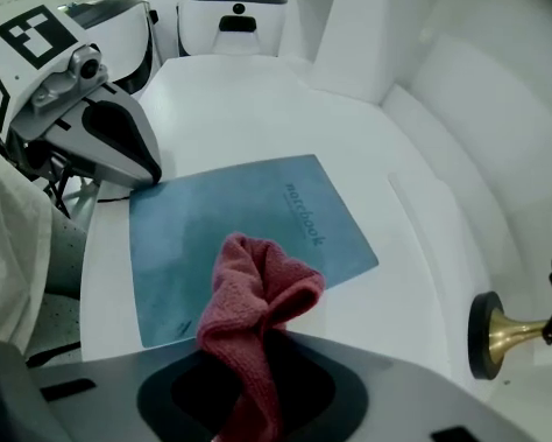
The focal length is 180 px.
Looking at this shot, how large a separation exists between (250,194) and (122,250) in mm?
133

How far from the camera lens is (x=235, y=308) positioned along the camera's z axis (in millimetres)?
76

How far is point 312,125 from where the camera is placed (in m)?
0.278

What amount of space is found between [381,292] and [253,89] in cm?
39.9

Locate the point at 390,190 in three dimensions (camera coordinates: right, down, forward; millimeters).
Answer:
(168, -48, 240)

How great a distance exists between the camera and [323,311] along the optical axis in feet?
0.443

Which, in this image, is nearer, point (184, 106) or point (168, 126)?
point (168, 126)

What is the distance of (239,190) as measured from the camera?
0.173 m

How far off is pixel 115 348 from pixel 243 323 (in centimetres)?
12.3

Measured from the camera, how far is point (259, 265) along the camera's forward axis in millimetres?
121

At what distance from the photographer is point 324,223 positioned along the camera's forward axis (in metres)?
0.174

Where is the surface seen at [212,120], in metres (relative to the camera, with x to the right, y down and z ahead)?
(-0.090, -0.151, 0.237)

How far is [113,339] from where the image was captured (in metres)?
0.086

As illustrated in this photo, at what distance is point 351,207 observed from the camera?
0.202 meters

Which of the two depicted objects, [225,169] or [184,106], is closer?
[225,169]

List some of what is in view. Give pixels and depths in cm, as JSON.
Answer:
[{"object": "red cloth", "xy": [257, 293], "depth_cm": 9.4}]

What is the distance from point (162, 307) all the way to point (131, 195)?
120mm

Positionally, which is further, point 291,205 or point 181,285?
point 291,205
